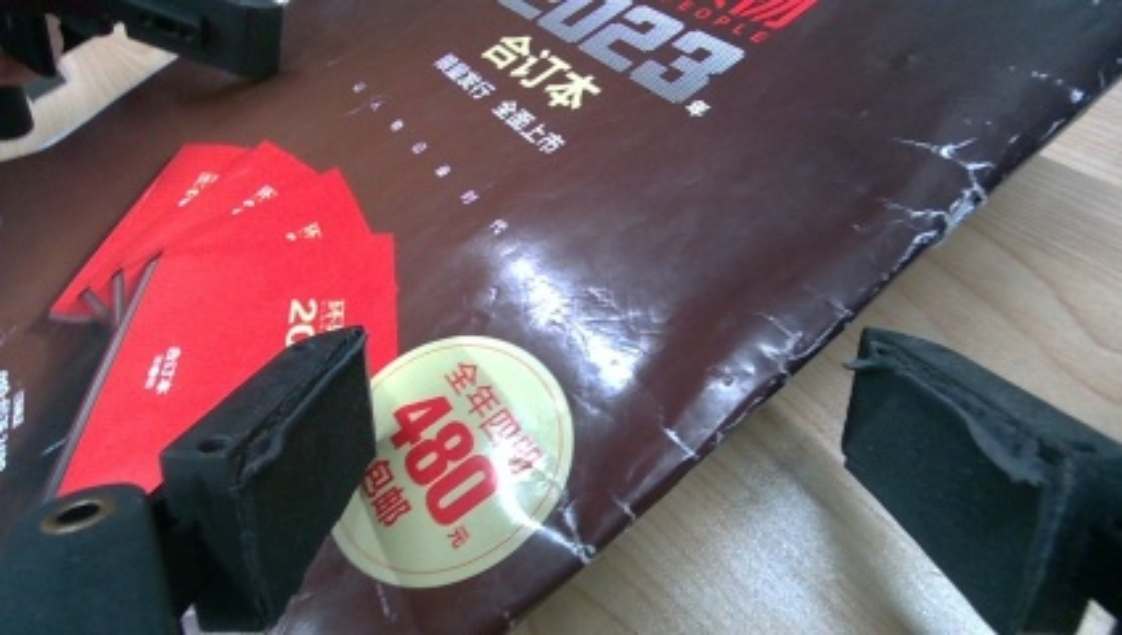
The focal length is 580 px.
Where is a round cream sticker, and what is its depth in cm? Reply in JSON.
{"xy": [456, 496], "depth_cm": 9.2}
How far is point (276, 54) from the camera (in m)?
0.175
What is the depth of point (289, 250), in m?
0.133
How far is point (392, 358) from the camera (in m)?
0.110
